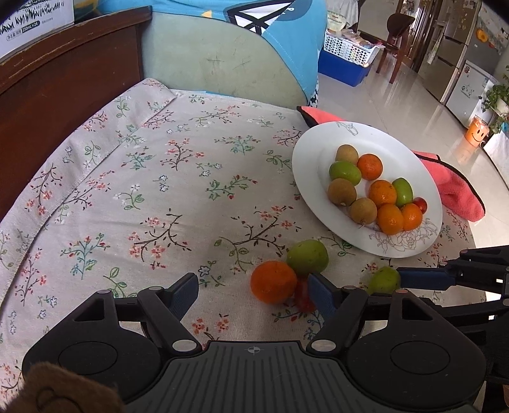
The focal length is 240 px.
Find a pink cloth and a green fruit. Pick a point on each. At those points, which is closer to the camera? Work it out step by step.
Pink cloth: at (458, 195), depth: about 25.4 cm
Green fruit: at (308, 257), depth: about 17.4 cm
Depths: 17.4 < 25.4
Closer: green fruit
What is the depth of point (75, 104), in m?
0.216
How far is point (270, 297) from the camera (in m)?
0.161
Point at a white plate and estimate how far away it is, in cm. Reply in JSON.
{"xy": [315, 149], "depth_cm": 27.2}
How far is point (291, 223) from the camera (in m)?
0.221
